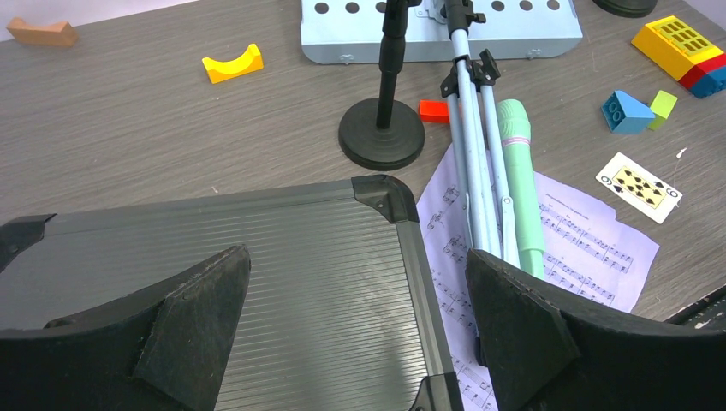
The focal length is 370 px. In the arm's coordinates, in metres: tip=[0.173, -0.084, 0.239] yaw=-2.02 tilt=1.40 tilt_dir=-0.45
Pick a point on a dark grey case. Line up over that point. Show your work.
Dark grey case: pixel (341, 348)
Going straight down, the gripper lands at: (351, 323)
Gap right in the picture ≈ -0.007 m
Gap up in the picture ≈ -0.018 m
Picture right, in the arm's axes = (cos(yaw), sin(yaw)) = (cos(-2.02), sin(-2.02)) = (-0.434, -0.901)
Picture up, in the arm's axes = (-sin(yaw), cos(yaw)) = (0.901, -0.434)
Move = gap right * picture right + gap up * picture up = -0.007 * (-0.434, -0.901) + (-0.018) * (0.901, -0.434) = (-0.013, 0.014) m
Target = tip + move = (0.173, -0.084) + (-0.013, 0.014) = (0.160, -0.070) m
Distance to move = sqrt((-0.013)^2 + 0.014^2) = 0.019 m
Lined up before the move (within 0.02 m)? 0.019 < 0.02, so yes
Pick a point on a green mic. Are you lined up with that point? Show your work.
Green mic: pixel (515, 130)
Going straight down, the gripper lands at: (351, 323)
Gap right in the picture ≈ 0.193 m
Gap up in the picture ≈ 0.237 m
Picture right, in the arm's axes = (cos(yaw), sin(yaw)) = (cos(-2.02), sin(-2.02)) = (-0.434, -0.901)
Picture up, in the arm's axes = (-sin(yaw), cos(yaw)) = (0.901, -0.434)
Move = gap right * picture right + gap up * picture up = 0.193 * (-0.434, -0.901) + 0.237 * (0.901, -0.434) = (0.130, -0.277) m
Target = tip + move = (0.173, -0.084) + (0.130, -0.277) = (0.303, -0.361) m
Distance to move = sqrt(0.130^2 + (-0.277)^2) = 0.306 m
Lined up (within 0.02 m)? 0.306 >= 0.02, so no
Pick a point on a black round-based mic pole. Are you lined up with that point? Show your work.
Black round-based mic pole: pixel (382, 134)
Going straight down, the gripper lands at: (351, 323)
Gap right in the picture ≈ 0.035 m
Gap up in the picture ≈ 0.243 m
Picture right, in the arm's axes = (cos(yaw), sin(yaw)) = (cos(-2.02), sin(-2.02)) = (-0.434, -0.901)
Picture up, in the arm's axes = (-sin(yaw), cos(yaw)) = (0.901, -0.434)
Move = gap right * picture right + gap up * picture up = 0.035 * (-0.434, -0.901) + 0.243 * (0.901, -0.434) = (0.204, -0.137) m
Target = tip + move = (0.173, -0.084) + (0.204, -0.137) = (0.377, -0.221) m
Distance to move = sqrt(0.204^2 + (-0.137)^2) = 0.246 m
Lined up (within 0.02 m)? 0.246 >= 0.02, so no
